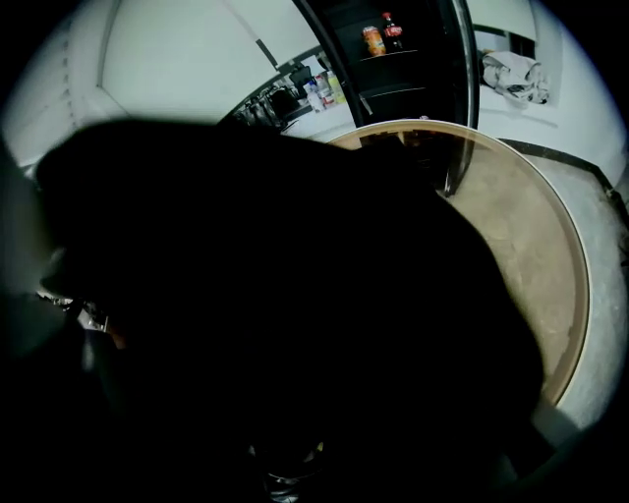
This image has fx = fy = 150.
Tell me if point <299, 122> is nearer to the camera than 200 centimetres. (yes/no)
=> Yes
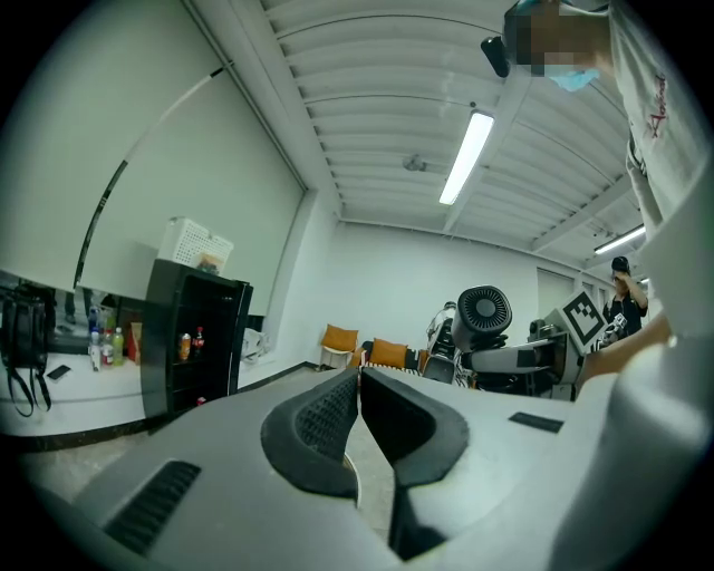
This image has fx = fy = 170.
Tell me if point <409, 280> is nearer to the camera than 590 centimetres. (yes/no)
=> Yes
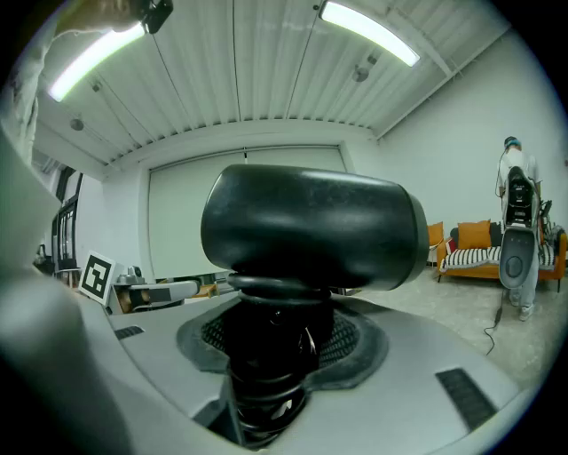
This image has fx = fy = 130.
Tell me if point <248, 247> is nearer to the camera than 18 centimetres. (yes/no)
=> Yes
